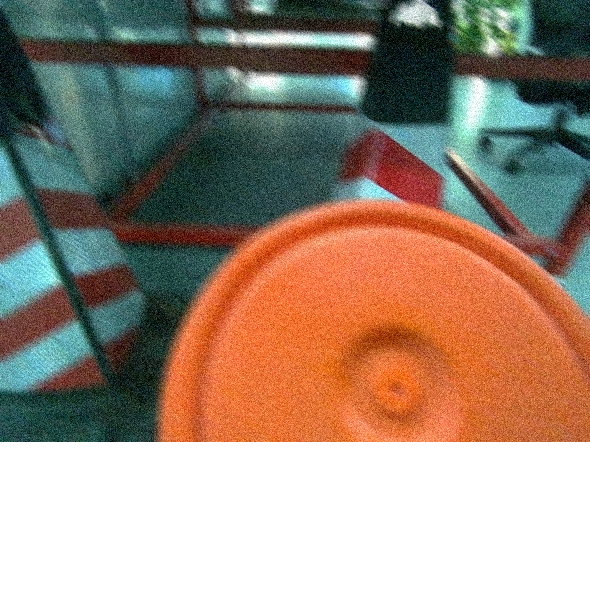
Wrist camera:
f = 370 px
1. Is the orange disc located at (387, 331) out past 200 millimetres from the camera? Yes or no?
no
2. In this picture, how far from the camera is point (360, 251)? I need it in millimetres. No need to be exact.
85
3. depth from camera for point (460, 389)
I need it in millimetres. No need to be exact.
77
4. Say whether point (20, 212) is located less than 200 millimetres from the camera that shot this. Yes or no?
no
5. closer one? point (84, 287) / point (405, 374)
point (405, 374)
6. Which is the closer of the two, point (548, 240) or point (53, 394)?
point (53, 394)
